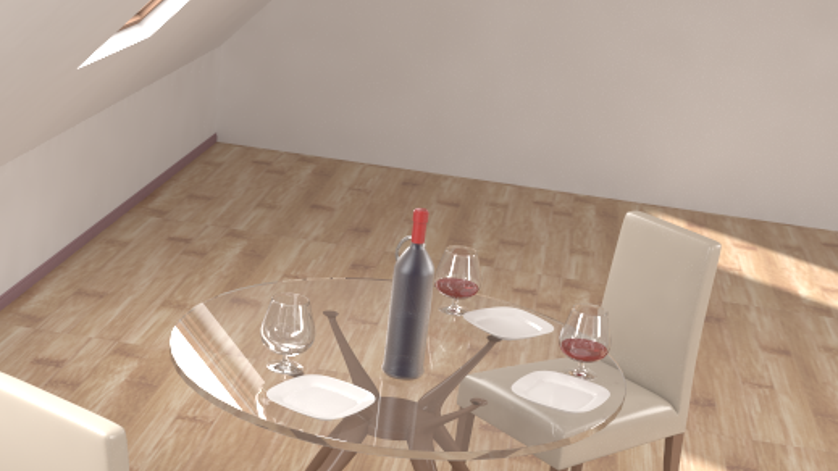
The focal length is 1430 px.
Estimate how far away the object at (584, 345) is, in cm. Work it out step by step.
Endpoints: (584, 303), (584, 378)
Real size ≈ 19.7 cm
Size in pixels = 378 − 303 = 75 px
Distance = focal length × real size / size in pixels = 1430 × 19.7 / 75 = 375.6 cm
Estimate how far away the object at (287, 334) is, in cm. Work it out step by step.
Endpoints: (288, 291), (288, 375)
Real size ≈ 20.8 cm
Size in pixels = 375 − 291 = 84 px
Distance = focal length × real size / size in pixels = 1430 × 20.8 / 84 = 354.1 cm
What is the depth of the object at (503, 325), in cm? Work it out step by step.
Endpoints: (468, 323), (551, 323)
Real size ≈ 23.5 cm
Size in pixels = 551 − 468 = 83 px
Distance = focal length × real size / size in pixels = 1430 × 23.5 / 83 = 404.9 cm
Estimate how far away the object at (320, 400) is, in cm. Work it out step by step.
Endpoints: (274, 386), (366, 408)
Real size ≈ 22.5 cm
Size in pixels = √((366 − 274)² + (408 − 386)²) = 95 px
Distance = focal length × real size / size in pixels = 1430 × 22.5 / 95 = 338.7 cm
